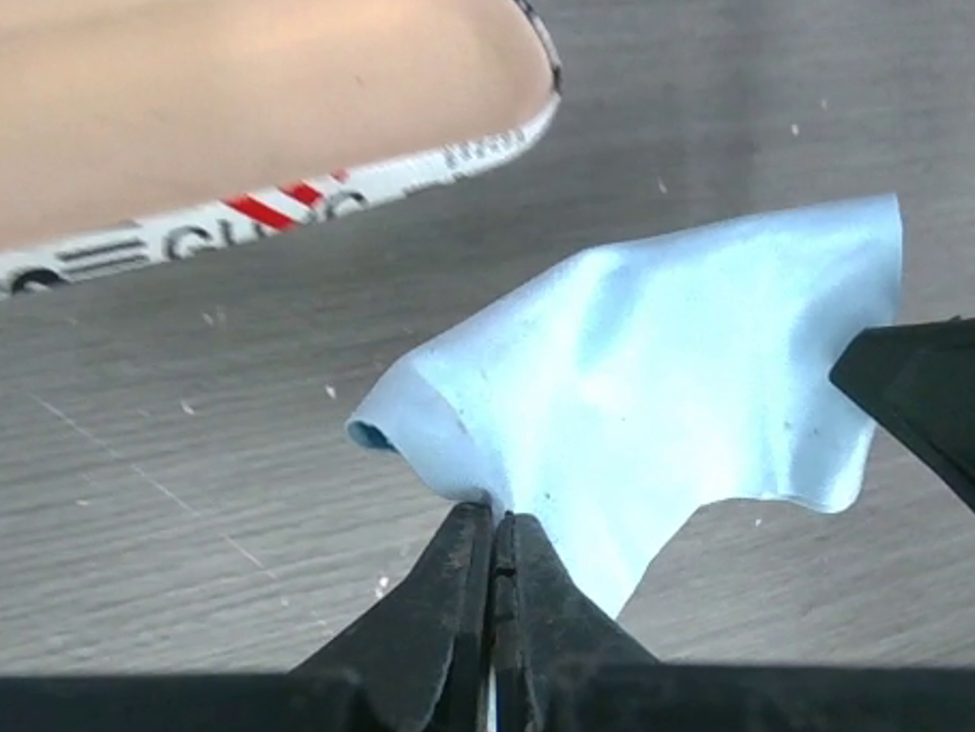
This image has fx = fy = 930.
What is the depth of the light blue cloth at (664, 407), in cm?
18.9
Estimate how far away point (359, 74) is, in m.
0.194
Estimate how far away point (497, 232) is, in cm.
23.7
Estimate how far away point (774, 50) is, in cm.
25.1
